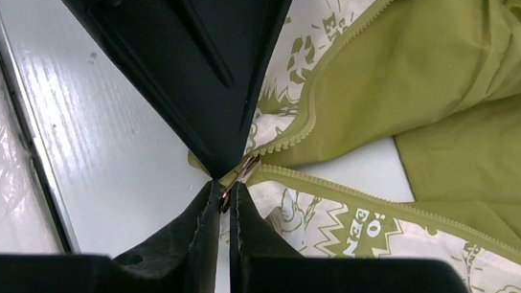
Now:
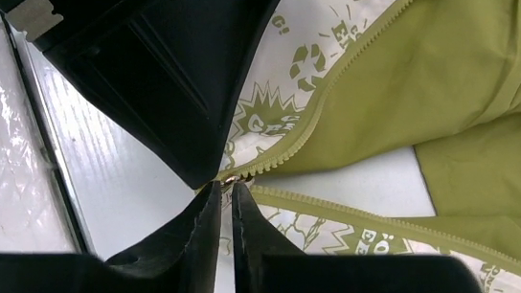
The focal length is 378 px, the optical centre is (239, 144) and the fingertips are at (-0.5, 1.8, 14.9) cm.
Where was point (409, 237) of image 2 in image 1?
[399, 217]
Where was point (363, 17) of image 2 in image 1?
[350, 11]
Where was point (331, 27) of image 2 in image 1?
[323, 18]
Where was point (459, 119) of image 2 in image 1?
[439, 107]
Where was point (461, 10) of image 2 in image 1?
[436, 6]
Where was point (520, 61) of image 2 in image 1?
[494, 52]
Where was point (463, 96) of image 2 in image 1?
[442, 85]
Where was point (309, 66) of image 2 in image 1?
[301, 58]
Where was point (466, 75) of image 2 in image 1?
[445, 65]
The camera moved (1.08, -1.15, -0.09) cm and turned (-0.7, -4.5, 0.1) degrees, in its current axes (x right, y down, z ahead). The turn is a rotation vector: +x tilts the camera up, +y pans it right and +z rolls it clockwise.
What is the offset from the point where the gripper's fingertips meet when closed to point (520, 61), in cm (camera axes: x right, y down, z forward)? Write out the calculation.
Same point in image 1: (494, 52)
Lens distortion: small
With the camera's turn undone = (494, 52) rotated by (0.7, 4.5, -0.1) degrees = (540, 41)
Parallax in x = 540 - 520 = 20 px
Pixels from centre = 540 - 239 = 301 px
Depth = (focal length · move right - pixels from centre · move ahead) / parallax = (378 · 1.08 - 301 · (-0.09)) / 20 = (408.24 - (-27.09)) / 20 = 435.33 / 20 = 21.8 cm
Right of the camera ≈ 16.5 cm
Down from the camera ≈ -4.9 cm
From the fingertips = (right, down, depth) - fingertips = (16.5, -4.9, 21.8) - (-0.5, 1.8, 14.9) = (17.0, -6.7, 6.9) cm
Between the fingers? no
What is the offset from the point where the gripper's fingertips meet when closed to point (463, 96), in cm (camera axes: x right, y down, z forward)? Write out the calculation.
Same point in image 1: (442, 85)
Lens distortion: small
With the camera's turn undone = (442, 85) rotated by (0.7, 4.5, -0.1) degrees = (482, 77)
Parallax in x = 482 - 463 = 19 px
Pixels from centre = 482 - 239 = 243 px
Depth = (focal length · move right - pixels from centre · move ahead) / parallax = (378 · 1.08 - 243 · (-0.09)) / 19 = (408.24 - (-21.87)) / 19 = 430.11 / 19 = 22.6 cm
Right of the camera = (x - centre x) · depth / focal length = (463 - 239) · 22.6 / 378 = 13.4 cm
Down from the camera = (y - centre y) · depth / focal length = (96 - 144) · 22.6 / 378 = -2.9 cm
From the fingertips = (right, down, depth) - fingertips = (13.4, -2.9, 22.6) - (-0.5, 1.8, 14.9) = (13.9, -4.7, 7.7) cm
Between the fingers? no
